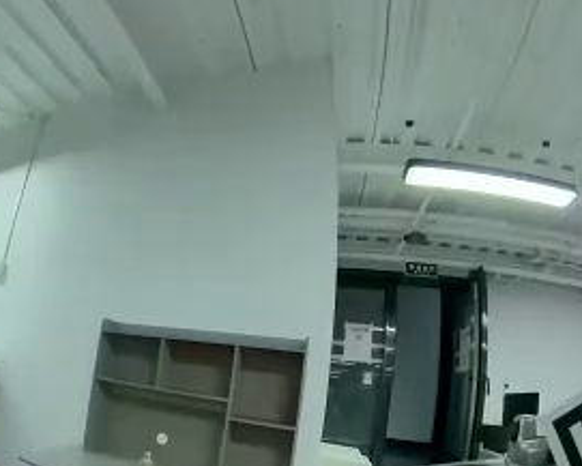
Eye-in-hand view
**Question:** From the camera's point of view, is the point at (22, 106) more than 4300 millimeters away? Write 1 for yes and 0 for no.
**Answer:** 0

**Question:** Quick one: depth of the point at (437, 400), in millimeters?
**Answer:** That's 3775 millimeters.

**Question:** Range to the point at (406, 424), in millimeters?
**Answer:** The depth is 3647 millimeters.

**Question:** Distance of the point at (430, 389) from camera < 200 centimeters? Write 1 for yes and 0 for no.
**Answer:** 0

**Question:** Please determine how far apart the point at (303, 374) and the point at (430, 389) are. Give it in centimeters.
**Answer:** Best guess: 353.0 centimeters.

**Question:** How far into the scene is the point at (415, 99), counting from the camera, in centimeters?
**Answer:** I'd estimate 226.3 centimeters.

